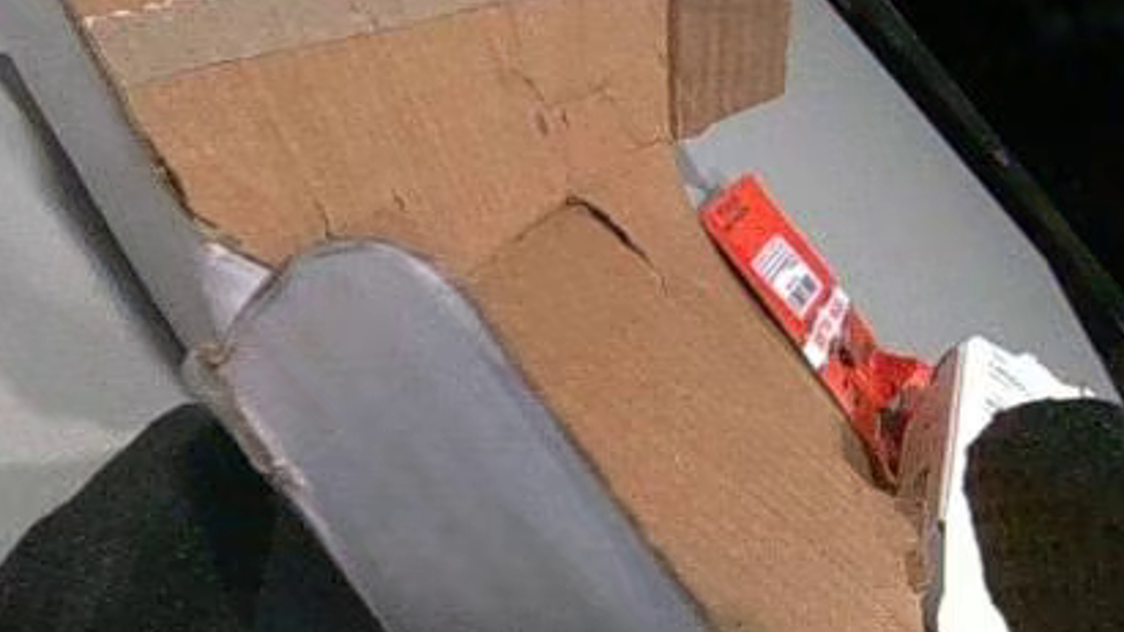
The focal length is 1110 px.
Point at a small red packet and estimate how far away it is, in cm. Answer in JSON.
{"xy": [879, 384], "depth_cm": 27.8}
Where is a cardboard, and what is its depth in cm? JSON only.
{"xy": [471, 99], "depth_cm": 17.2}
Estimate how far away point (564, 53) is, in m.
0.20
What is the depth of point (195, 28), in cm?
12.2
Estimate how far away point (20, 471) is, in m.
0.10
